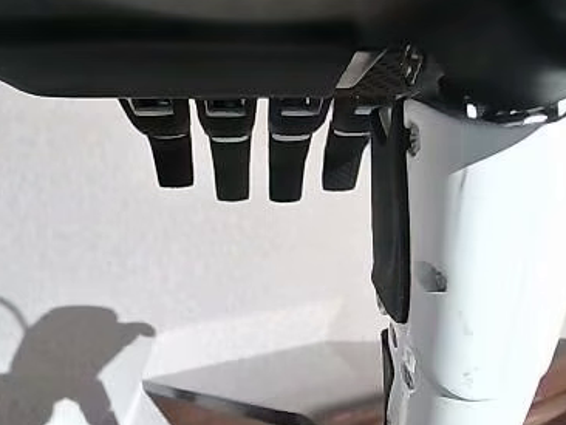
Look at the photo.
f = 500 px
[INFO] distance camera to point (109,105): 67.9 cm.
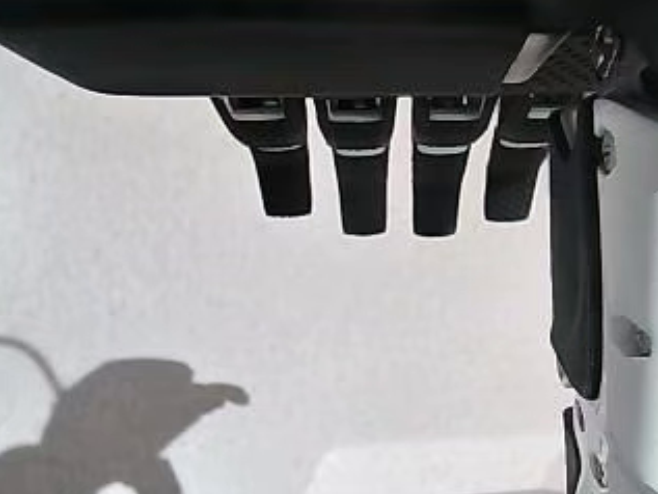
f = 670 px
[INFO] distance camera to point (351,283): 67.0 cm.
